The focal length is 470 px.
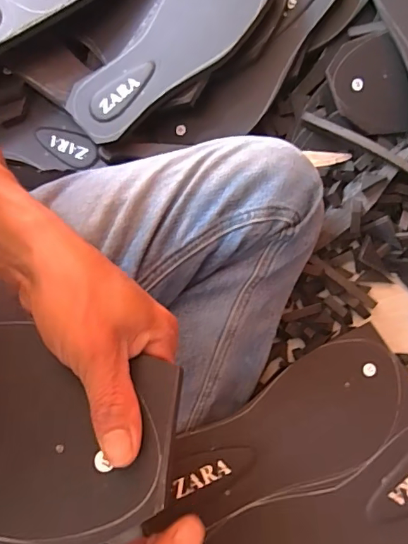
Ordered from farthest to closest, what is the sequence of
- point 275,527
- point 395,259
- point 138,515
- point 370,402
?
point 395,259 → point 370,402 → point 275,527 → point 138,515

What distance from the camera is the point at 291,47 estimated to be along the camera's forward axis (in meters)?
0.46

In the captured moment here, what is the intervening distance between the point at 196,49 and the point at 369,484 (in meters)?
0.43

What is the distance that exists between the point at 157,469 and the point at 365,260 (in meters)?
0.31

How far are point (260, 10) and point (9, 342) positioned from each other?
1.227 ft

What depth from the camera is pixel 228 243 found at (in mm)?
366

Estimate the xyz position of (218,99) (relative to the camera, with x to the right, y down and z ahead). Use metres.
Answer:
(0.016, -0.181, 0.485)

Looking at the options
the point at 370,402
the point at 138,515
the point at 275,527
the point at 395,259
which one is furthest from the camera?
the point at 395,259

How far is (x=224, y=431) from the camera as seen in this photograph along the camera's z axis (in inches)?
15.62

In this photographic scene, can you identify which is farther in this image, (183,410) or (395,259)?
(395,259)

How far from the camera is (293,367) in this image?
0.42m

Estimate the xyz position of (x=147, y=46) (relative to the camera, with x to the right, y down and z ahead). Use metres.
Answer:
(-0.057, -0.232, 0.482)

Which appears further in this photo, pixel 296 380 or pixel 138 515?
pixel 296 380

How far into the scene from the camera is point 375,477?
0.37 m

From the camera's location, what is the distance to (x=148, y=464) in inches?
9.35

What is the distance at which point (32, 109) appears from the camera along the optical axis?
0.53m

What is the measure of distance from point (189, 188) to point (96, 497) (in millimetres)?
224

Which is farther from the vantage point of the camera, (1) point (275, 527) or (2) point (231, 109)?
(2) point (231, 109)

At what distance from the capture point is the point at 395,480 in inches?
14.47

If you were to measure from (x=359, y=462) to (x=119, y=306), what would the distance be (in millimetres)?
259

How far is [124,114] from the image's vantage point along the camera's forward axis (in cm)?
47.2

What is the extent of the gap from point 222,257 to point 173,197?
0.201ft

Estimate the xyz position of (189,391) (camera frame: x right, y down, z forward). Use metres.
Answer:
(-0.011, 0.100, 0.393)
